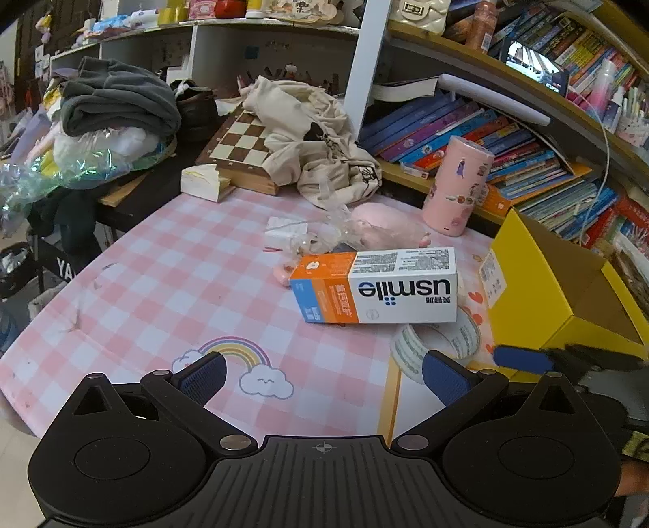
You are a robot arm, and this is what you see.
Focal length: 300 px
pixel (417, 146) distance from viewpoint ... 57.0 centimetres.
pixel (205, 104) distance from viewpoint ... 44.8 centimetres.
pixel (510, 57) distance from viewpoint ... 37.3 centimetres.
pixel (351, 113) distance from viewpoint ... 48.7 centimetres.
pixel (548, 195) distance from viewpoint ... 53.1 centimetres.
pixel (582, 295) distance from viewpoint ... 40.5 centimetres.
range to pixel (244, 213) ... 42.7 centimetres.
